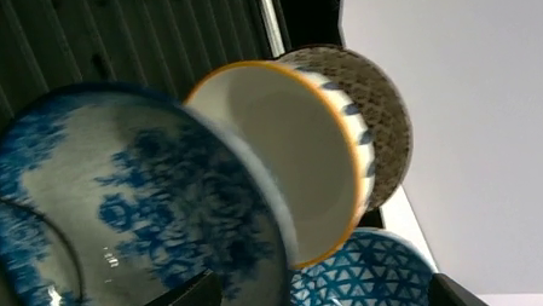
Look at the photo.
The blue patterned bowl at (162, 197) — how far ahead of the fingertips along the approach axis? ~0.053 m.
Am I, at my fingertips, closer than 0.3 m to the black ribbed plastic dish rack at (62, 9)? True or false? True.
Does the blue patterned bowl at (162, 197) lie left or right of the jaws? Left.
